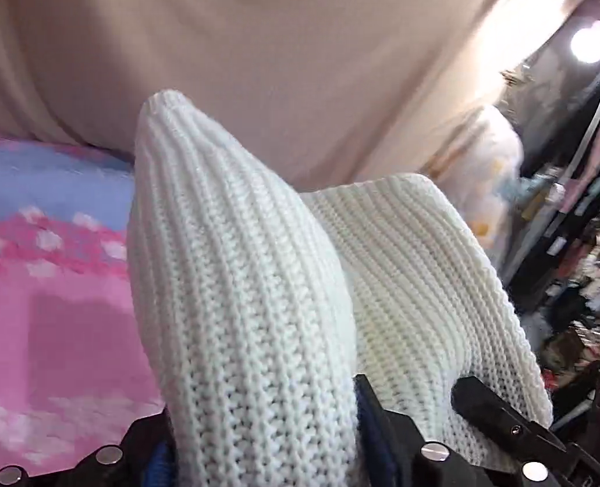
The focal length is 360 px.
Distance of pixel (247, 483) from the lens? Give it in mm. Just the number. 73
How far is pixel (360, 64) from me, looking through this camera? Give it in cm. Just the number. 64.9
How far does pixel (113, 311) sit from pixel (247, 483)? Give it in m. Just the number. 0.411
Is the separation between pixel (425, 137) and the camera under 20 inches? no
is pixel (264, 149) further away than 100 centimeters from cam no
